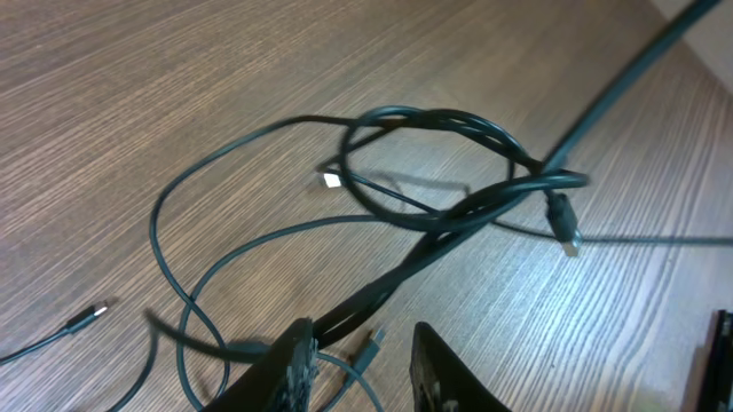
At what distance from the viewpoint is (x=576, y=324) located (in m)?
0.368

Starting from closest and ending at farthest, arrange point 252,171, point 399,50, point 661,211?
point 252,171, point 399,50, point 661,211

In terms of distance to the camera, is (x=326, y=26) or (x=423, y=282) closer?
(x=423, y=282)

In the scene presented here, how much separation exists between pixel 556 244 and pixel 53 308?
422 mm

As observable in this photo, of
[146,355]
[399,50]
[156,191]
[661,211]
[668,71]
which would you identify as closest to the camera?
[146,355]

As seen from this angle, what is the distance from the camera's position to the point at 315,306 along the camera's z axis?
280 mm

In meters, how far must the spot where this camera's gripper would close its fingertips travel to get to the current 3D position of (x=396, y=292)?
0.216

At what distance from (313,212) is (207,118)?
0.110 metres

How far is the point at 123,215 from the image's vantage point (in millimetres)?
249

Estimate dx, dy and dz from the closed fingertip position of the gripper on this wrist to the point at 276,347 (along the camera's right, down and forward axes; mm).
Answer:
(-17, -5, -20)

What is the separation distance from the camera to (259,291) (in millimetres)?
268

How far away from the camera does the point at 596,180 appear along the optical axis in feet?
1.439

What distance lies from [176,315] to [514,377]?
0.281 m

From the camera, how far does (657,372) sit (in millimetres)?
392

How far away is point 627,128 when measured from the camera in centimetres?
49.0

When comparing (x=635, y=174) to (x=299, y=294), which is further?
(x=635, y=174)

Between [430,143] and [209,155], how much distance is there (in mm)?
199

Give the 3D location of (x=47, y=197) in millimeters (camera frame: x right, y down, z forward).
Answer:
(-206, -6, 236)

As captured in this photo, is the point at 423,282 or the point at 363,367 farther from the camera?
the point at 423,282

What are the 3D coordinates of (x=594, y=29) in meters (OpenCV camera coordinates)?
(0.327, -0.255, 0.527)

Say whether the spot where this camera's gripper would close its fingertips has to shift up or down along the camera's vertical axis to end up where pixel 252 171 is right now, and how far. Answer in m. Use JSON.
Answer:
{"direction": "up", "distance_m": 0.062}

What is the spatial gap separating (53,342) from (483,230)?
33.4 cm

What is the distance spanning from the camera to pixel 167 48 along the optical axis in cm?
29.1

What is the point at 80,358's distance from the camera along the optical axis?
221 millimetres

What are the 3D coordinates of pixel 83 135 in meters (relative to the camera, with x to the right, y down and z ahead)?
(-0.196, -0.049, 0.253)

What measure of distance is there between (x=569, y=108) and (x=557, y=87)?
1.18 inches

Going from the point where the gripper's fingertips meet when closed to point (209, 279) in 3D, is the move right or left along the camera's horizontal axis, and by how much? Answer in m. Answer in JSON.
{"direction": "left", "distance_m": 0.109}
